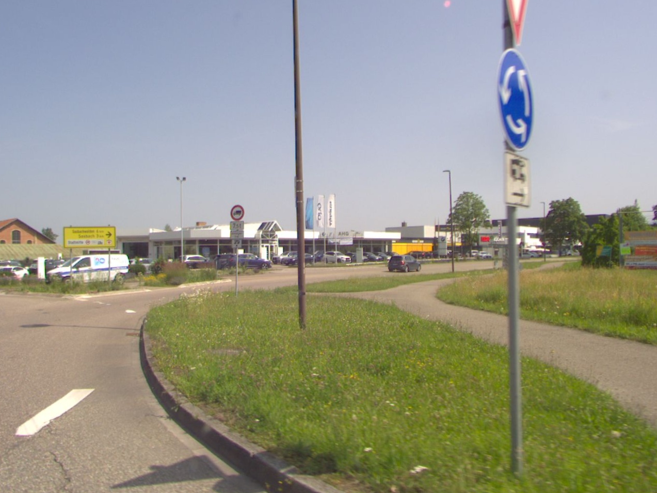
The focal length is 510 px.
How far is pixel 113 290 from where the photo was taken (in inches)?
873

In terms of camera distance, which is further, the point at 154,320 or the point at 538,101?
the point at 154,320

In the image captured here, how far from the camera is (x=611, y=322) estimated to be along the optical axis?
1068 centimetres

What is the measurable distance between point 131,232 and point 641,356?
243ft

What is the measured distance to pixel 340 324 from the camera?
10.2 m

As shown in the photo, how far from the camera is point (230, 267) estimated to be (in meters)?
47.9

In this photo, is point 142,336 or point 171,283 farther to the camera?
point 171,283

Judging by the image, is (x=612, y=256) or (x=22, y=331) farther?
(x=612, y=256)

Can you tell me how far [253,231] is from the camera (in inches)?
2814

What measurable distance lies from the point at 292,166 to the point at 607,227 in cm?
4178

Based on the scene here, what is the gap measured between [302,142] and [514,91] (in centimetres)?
734

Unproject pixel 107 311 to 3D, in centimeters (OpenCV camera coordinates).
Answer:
(-650, 183, 1433)

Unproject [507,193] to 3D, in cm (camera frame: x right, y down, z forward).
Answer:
(106, -31, 316)

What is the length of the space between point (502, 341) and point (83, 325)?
8.79 meters

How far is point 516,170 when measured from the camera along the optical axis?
118 inches

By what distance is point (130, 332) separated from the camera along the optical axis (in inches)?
403

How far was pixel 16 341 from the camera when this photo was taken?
860cm

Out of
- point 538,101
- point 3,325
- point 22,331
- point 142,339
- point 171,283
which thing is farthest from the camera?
point 171,283

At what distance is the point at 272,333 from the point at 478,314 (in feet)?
23.8

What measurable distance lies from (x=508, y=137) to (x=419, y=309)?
493 inches

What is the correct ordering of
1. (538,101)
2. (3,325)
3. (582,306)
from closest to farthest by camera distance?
1. (538,101)
2. (3,325)
3. (582,306)

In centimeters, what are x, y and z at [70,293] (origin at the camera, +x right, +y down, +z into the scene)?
(-1091, 192, 2051)

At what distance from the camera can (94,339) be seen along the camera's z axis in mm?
9112
